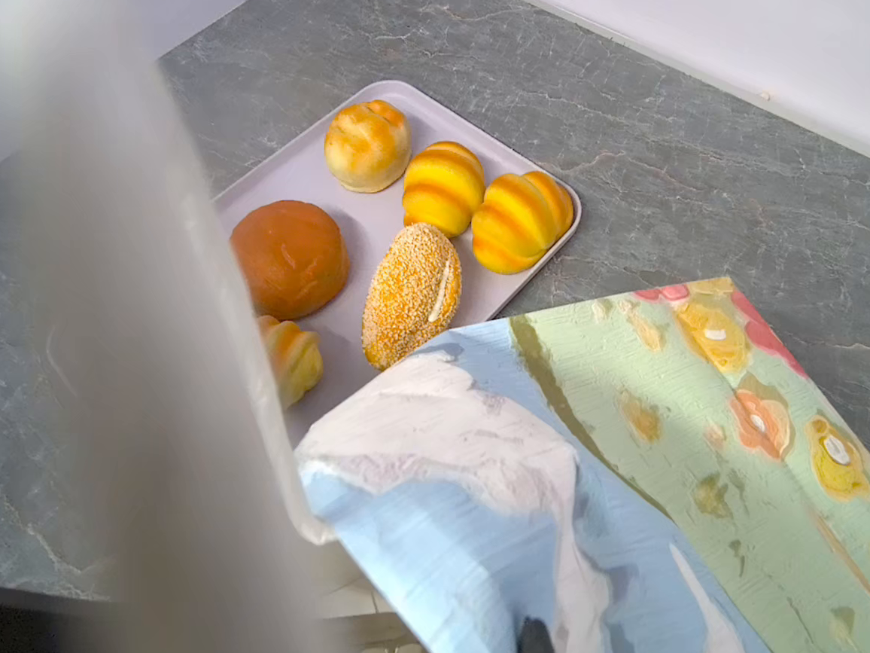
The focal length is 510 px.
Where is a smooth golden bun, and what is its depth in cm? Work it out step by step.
Position in the image: (290, 248)
Edges: (273, 202), (312, 311)
Size in the image = √((312 - 273)² + (311 - 202)²) = 116 px
True size ≈ 8.7 cm
Depth = focal length · true size / size in the image = 510 · 8.7 / 116 = 38.2 cm
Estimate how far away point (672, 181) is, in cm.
45.3
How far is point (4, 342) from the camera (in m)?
0.420
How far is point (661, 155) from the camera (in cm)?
46.7
